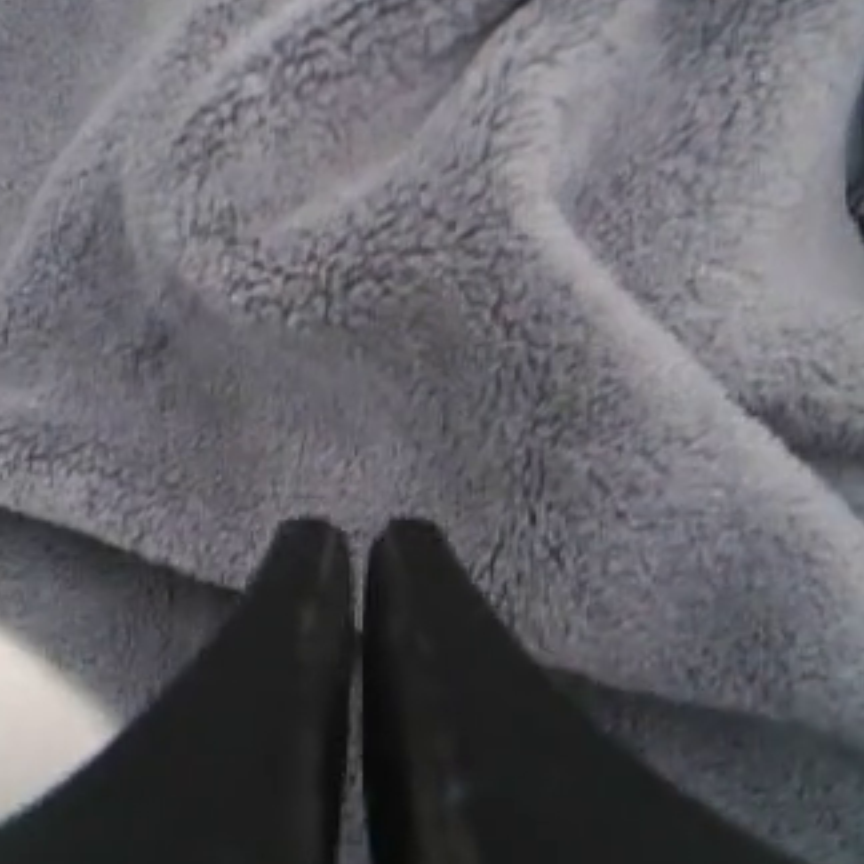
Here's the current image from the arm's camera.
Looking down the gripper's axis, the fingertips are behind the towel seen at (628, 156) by 64 mm.
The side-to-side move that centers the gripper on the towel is 36 mm to the right.
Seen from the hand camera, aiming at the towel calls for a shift up.
